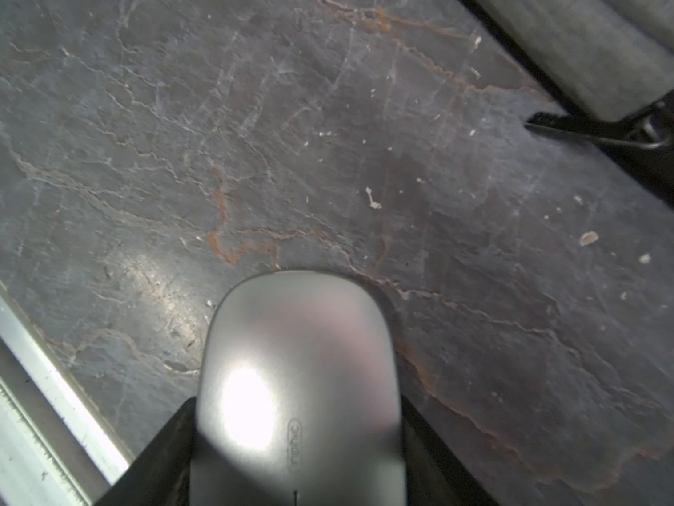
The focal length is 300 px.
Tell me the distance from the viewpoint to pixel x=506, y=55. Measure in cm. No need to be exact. 12
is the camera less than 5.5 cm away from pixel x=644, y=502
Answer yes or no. No.
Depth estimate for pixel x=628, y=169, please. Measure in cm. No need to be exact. 12
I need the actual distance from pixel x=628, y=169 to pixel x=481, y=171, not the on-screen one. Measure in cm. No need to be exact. 5
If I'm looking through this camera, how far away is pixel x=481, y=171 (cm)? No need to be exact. 12
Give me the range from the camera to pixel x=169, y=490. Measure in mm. 67
